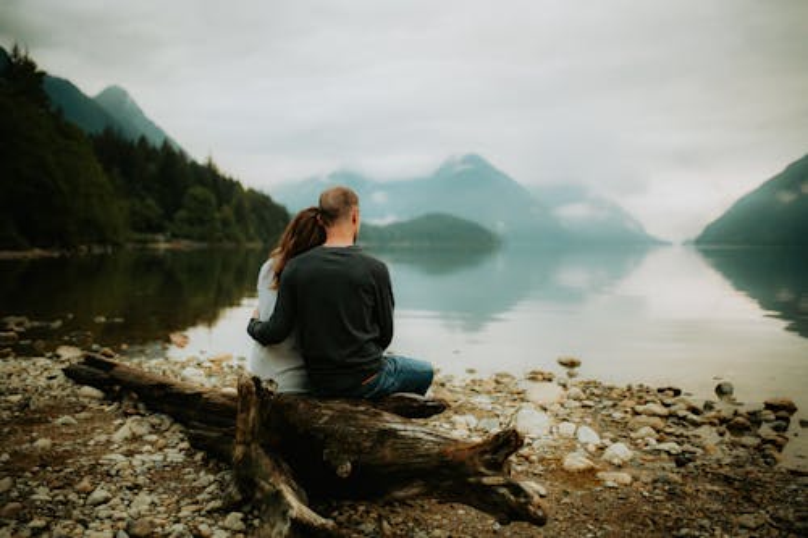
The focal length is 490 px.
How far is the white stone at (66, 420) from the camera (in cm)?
711.1
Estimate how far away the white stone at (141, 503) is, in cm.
513.3
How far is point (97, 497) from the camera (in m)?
5.092
